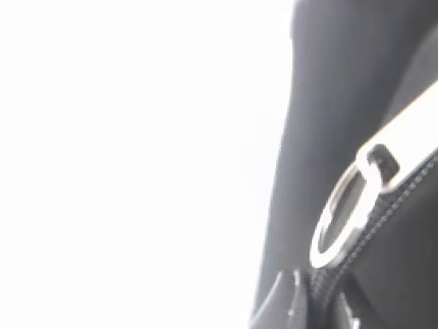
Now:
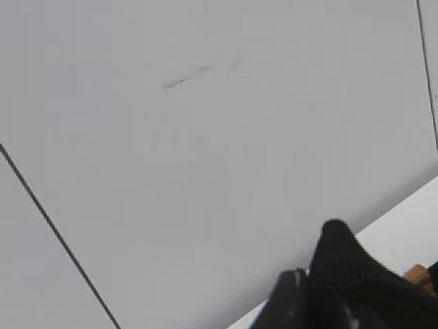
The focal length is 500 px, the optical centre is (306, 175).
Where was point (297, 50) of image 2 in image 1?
out of view
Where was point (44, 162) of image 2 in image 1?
out of view
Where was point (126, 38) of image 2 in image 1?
out of view
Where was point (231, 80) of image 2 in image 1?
out of view
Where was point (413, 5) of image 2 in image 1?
out of view
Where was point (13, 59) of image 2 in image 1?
out of view
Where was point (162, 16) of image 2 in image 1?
out of view
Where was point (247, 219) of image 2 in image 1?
out of view
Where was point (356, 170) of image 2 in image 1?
out of view
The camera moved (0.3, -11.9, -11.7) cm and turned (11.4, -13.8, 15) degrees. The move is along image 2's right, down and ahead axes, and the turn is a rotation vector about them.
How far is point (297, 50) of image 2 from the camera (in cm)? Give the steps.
In image 1: out of view, so can't triangulate
Estimated depth ≈ 49.1 cm
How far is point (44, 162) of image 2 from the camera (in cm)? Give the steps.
In image 1: out of view, so can't triangulate
Estimated depth ≈ 39.1 cm
